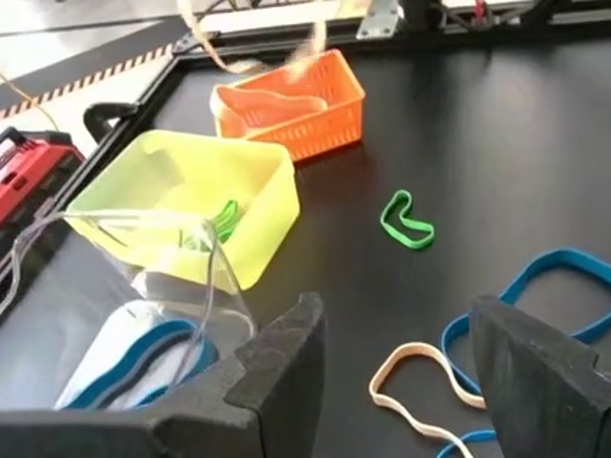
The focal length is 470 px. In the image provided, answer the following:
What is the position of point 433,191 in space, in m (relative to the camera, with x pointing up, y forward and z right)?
(0.034, 0.418, 0.118)

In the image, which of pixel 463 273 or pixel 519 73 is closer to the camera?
pixel 463 273

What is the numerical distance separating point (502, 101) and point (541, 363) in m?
0.473

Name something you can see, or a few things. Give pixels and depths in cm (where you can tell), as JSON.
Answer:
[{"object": "band", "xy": [311, 42]}, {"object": "orange bin", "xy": [289, 106], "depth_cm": 53.6}]

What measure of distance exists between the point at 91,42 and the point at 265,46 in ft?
10.075

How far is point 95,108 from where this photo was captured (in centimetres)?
64.1

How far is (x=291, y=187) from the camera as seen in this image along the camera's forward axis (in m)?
0.426

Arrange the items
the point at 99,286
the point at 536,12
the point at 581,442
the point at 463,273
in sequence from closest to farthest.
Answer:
the point at 581,442
the point at 463,273
the point at 99,286
the point at 536,12

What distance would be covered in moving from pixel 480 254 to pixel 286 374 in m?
0.320

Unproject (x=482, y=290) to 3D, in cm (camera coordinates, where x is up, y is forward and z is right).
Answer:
(-4.7, 33.7, 13.3)

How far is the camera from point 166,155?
497mm

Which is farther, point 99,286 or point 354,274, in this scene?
point 99,286

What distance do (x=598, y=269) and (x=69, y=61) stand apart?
136.05 inches

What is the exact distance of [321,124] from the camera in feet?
1.542

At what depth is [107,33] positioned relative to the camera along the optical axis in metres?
3.281

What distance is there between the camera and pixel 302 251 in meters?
0.416

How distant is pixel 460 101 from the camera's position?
0.494 m

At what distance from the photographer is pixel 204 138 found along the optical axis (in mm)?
455
